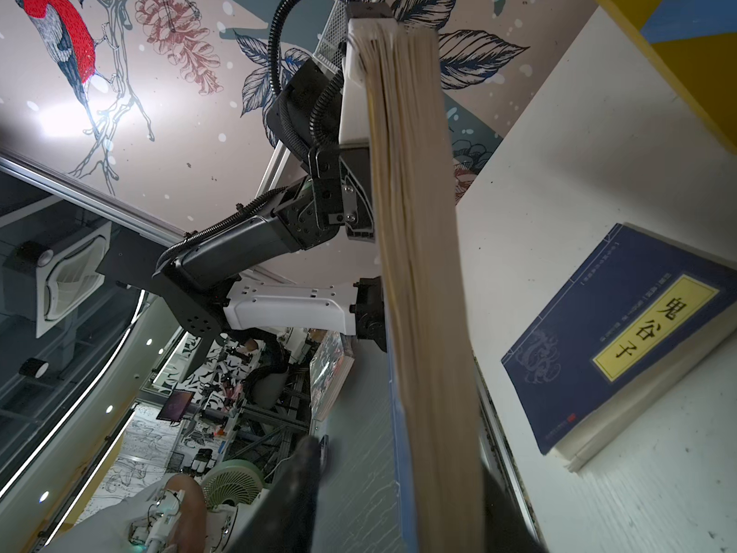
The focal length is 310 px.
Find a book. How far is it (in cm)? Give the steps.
Position in the image: (648, 306)
Edges: (571, 276), (670, 386)
Span in the image = √((670 − 571)² + (386 − 276)²) = 148 px
True span ≈ 13.0 cm
Depth = focal length × true span / span in the image = 310 × 13.0 / 148 = 27.2 cm
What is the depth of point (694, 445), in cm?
20.5
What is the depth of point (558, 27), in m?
0.580
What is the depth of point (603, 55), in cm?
45.1
